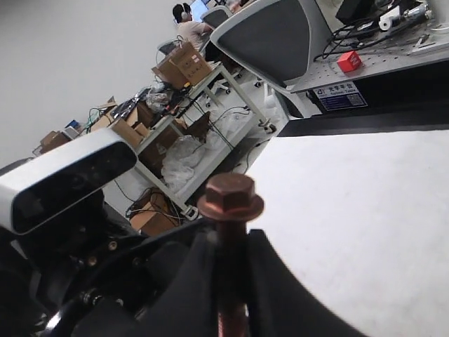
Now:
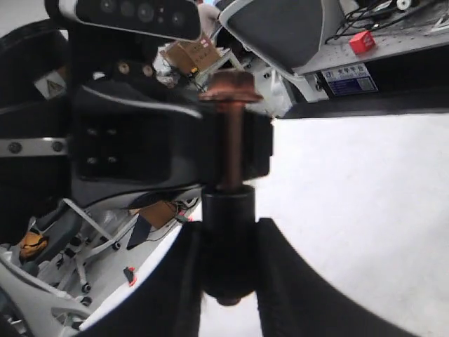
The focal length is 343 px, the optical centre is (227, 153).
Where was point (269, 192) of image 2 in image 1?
[271, 213]
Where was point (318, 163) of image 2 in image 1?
[317, 180]
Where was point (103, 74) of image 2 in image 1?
moved
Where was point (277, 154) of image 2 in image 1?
[277, 171]
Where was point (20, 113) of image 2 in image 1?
moved
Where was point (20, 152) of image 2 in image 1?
moved
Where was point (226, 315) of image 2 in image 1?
hidden
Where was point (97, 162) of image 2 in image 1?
moved
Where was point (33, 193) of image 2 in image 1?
moved
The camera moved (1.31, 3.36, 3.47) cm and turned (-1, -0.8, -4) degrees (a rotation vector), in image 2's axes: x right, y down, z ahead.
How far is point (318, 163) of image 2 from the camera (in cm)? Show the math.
Same point in image 1: (317, 180)
Lens distortion: small
Without the rotation = (317, 180) rotated by (1, 0.8, 4) degrees = (320, 180)
Disparity in y = 180 - 163 = 17 px
Pixels from centre = 180 - 153 = 27 px
Depth = (focal length · move down - pixels from centre · move ahead) / disparity = (343 · 3.36 - 27 · 3.47) / 17 = (1152.48 - 93.69) / 17 = 1058.79 / 17 = 62.3 cm
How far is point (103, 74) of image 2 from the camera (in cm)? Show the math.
Same point in image 1: it moved, so can't triangulate
Depth by eye ≈ 18.1 cm
